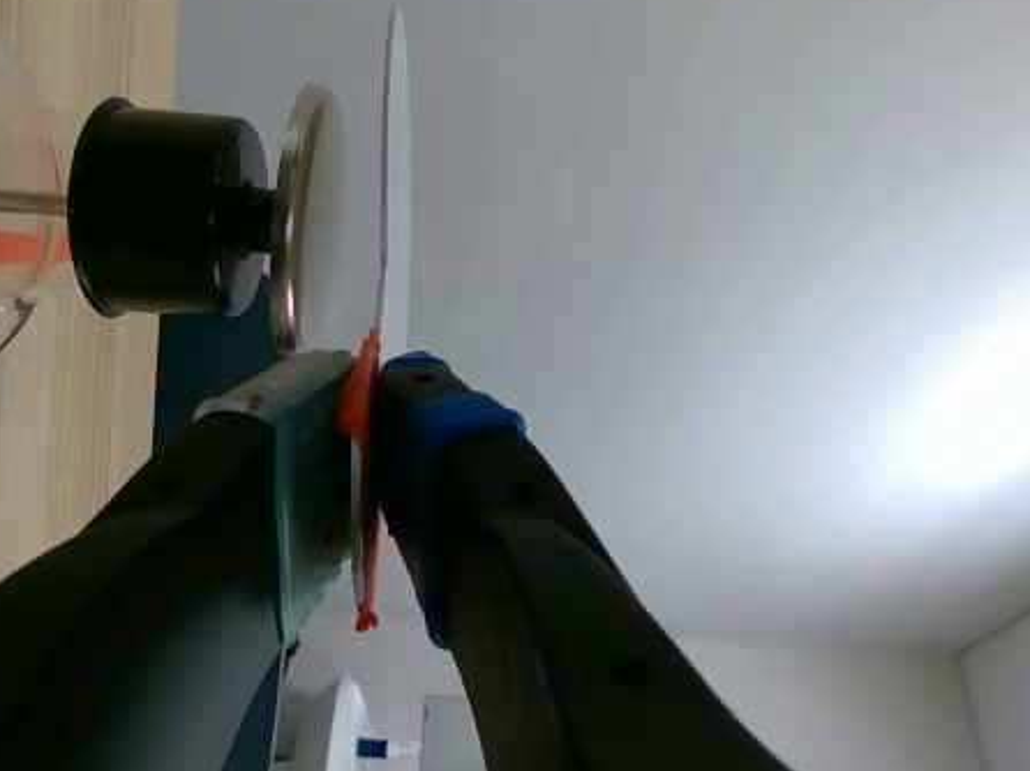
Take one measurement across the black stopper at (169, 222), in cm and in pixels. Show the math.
Actual size ~ 3.4 cm
Edges: (169, 111), (169, 310)
Apparent size = 310 - 111 = 199 px
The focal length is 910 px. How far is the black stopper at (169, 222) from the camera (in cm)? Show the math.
Depth = focal length * actual size / apparent size = 910 * 3.4 / 199 = 15.5 cm
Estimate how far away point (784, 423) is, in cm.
176.8
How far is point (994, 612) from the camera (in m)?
2.412
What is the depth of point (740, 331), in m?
1.547
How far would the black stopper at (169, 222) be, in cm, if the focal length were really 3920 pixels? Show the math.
Depth = focal length * actual size / apparent size = 3920 * 3.4 / 199 = 67.0 cm
